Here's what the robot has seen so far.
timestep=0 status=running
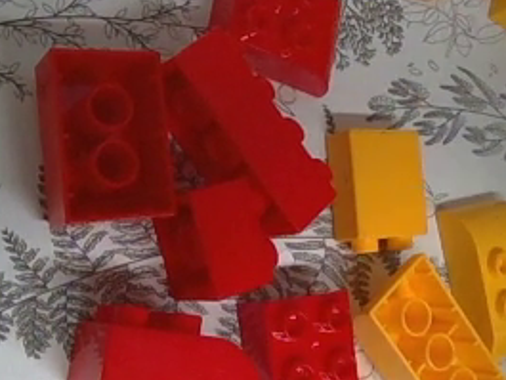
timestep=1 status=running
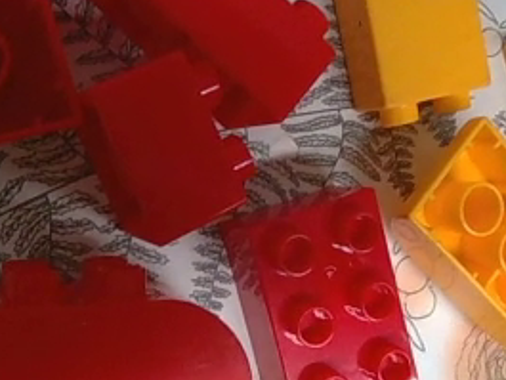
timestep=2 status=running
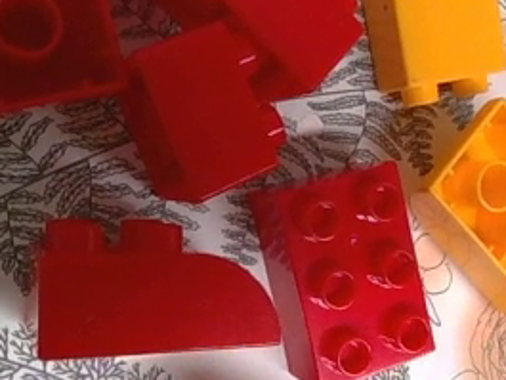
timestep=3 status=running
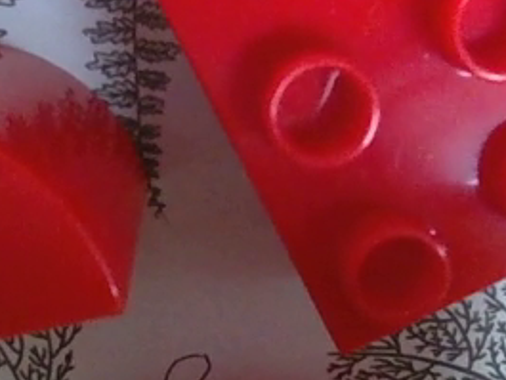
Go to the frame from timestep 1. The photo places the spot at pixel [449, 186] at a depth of 6.9 inches.
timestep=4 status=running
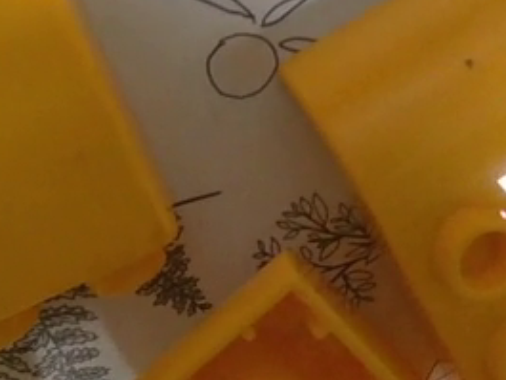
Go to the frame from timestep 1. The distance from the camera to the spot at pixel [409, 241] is 7.0 inches.
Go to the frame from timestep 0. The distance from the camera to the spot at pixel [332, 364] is 9.2 inches.
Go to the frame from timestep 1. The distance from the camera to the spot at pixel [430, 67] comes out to 6.9 inches.
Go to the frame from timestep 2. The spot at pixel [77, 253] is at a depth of 5.5 inches.
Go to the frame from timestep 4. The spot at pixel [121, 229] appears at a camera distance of 3.1 inches.
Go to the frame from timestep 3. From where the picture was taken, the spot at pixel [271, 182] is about 2.5 inches away.
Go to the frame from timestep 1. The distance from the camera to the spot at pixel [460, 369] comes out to 7.9 inches.
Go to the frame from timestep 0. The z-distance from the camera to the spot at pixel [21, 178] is 8.5 inches.
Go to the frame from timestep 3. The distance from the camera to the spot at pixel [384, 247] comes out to 2.6 inches.
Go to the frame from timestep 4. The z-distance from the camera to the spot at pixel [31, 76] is 2.8 inches.
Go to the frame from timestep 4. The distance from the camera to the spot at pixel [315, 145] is 3.7 inches.
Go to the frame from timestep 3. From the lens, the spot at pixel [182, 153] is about 3.3 inches away.
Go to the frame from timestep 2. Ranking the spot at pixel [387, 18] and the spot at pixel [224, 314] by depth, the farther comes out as the spot at pixel [387, 18].
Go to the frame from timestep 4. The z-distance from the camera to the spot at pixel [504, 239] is 3.1 inches.
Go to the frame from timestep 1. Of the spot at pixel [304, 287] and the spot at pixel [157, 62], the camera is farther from the spot at pixel [304, 287].
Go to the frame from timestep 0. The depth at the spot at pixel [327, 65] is 10.0 inches.
